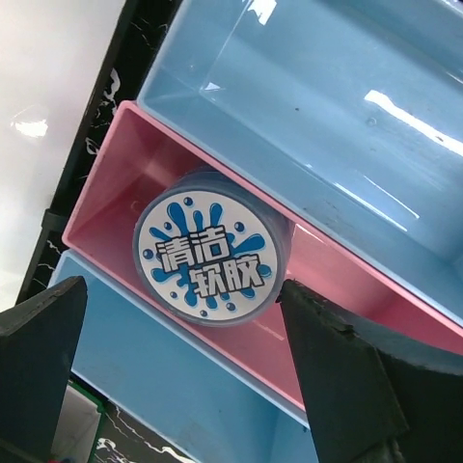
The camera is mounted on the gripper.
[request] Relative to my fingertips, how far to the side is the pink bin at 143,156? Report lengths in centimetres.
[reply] Around 2 centimetres left.
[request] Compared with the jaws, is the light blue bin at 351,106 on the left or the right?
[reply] right
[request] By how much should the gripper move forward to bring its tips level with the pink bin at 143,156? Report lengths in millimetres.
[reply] 74 millimetres from the fingertips.
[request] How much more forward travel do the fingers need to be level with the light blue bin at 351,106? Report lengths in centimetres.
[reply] It's 8 centimetres.
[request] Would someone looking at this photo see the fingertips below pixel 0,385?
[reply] No.
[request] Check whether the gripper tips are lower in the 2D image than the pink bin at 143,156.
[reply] Yes.
